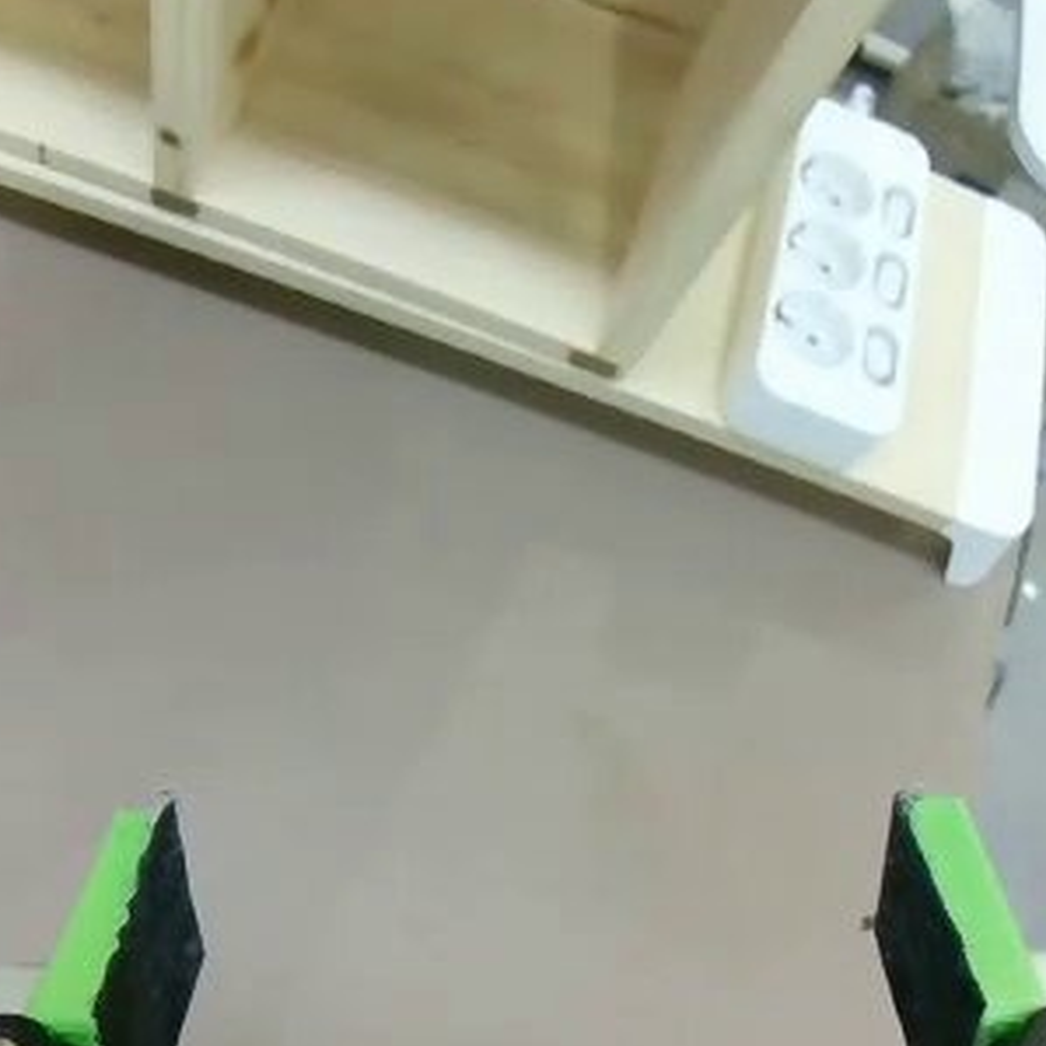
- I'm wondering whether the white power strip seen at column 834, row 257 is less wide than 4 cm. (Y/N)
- N.
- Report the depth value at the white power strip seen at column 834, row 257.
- Approx. 54.6 cm.
